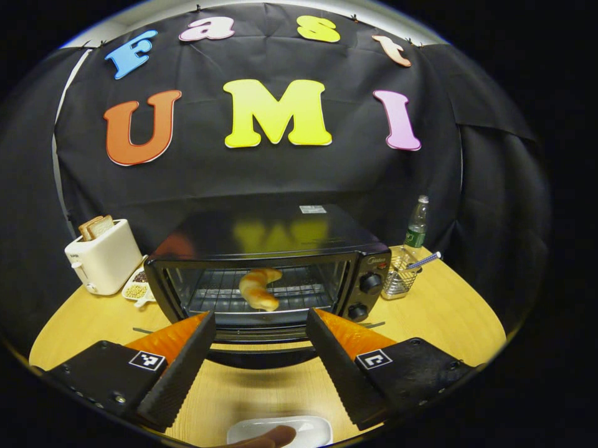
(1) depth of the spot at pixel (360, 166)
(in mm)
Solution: 623mm
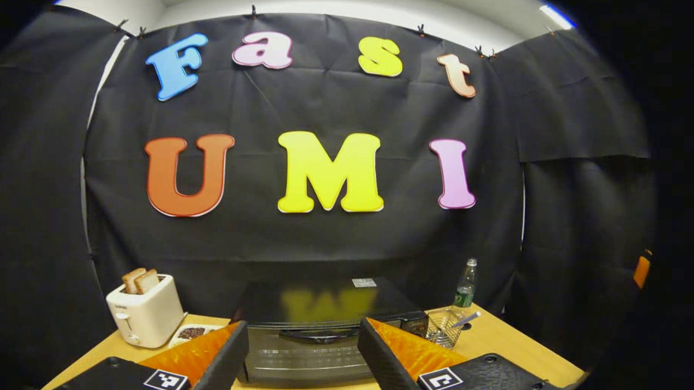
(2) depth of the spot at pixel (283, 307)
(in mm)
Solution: 349mm
